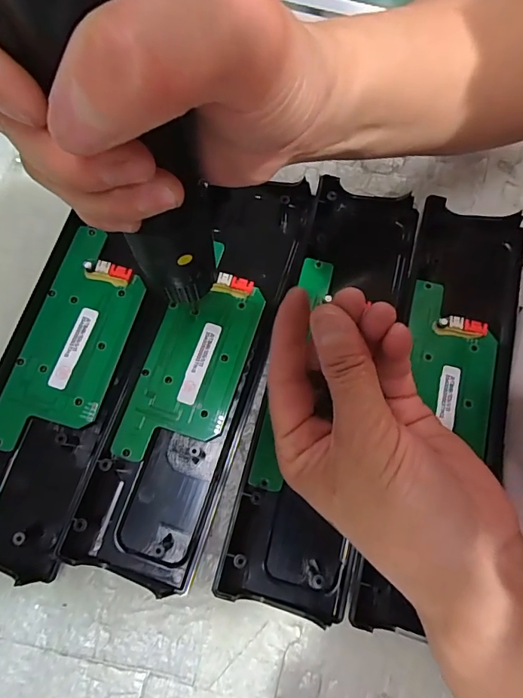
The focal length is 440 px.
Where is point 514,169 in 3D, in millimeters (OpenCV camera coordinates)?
(177, -126, 311)

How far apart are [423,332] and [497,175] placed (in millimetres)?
137

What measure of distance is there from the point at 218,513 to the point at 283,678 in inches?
3.40

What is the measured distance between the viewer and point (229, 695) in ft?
0.727

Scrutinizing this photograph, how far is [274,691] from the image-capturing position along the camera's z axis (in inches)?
8.80

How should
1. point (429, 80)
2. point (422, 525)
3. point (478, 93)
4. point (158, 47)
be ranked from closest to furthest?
point (158, 47)
point (422, 525)
point (429, 80)
point (478, 93)

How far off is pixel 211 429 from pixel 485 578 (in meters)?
0.146

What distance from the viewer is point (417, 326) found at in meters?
0.268

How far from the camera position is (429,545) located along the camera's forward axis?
0.146 m

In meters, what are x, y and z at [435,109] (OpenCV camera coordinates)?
(0.075, -0.103, 0.192)

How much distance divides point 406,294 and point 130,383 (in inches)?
7.07

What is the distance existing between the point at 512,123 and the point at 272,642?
0.299 meters

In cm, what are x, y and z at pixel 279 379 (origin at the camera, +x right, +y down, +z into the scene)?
(0.7, 1.3, 18.8)

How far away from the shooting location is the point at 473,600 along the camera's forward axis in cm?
14.7

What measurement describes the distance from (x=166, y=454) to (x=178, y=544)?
4.7cm

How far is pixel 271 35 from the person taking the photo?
0.097 metres

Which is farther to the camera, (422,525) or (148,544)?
(148,544)

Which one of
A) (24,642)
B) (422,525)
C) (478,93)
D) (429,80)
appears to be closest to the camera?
(422,525)

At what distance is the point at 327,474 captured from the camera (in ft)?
0.561

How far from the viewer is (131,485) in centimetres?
24.3

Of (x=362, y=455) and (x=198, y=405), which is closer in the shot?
(x=362, y=455)

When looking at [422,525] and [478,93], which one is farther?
[478,93]

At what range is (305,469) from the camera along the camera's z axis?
182mm
